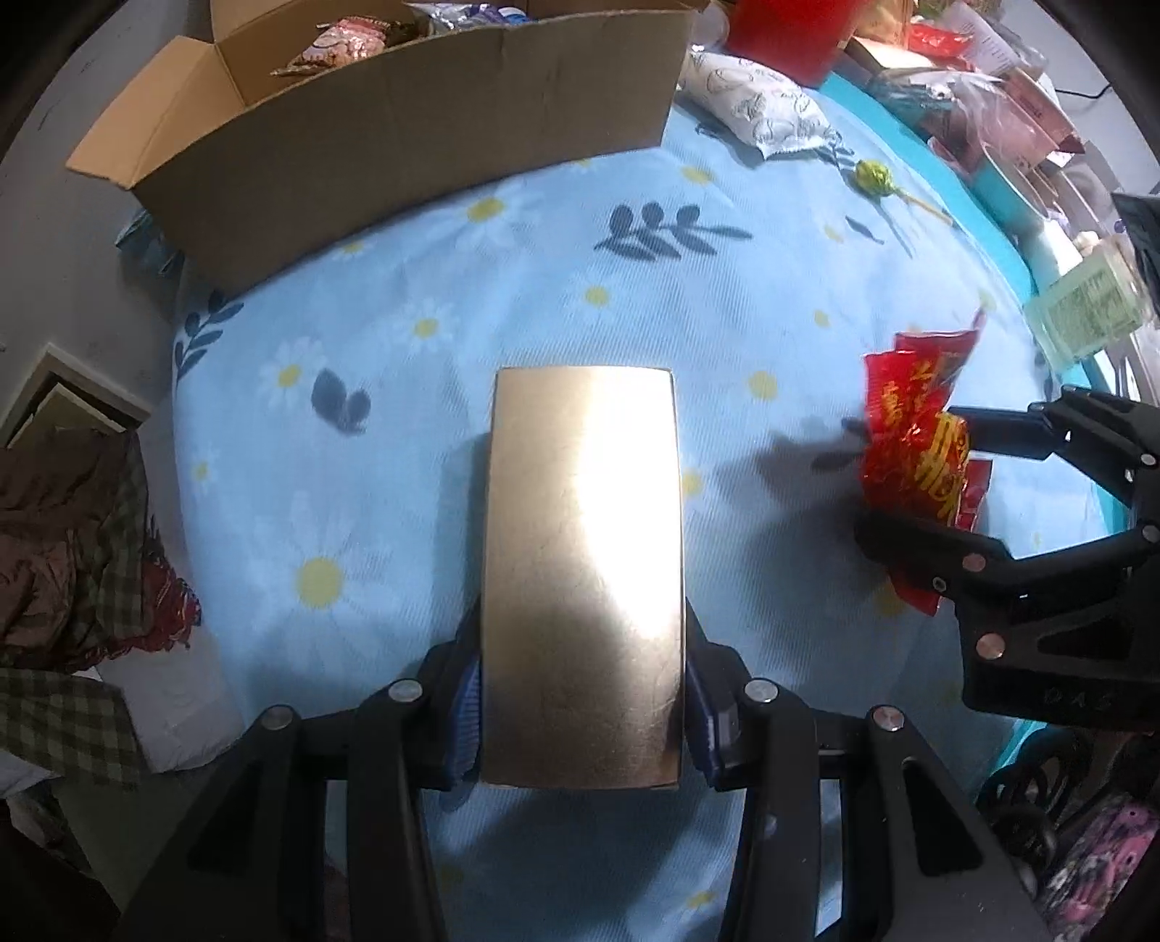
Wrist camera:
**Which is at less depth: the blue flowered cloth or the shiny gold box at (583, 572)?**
The shiny gold box.

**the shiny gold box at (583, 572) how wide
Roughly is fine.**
45 mm.

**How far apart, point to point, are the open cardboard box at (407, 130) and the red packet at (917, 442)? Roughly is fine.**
202 mm.

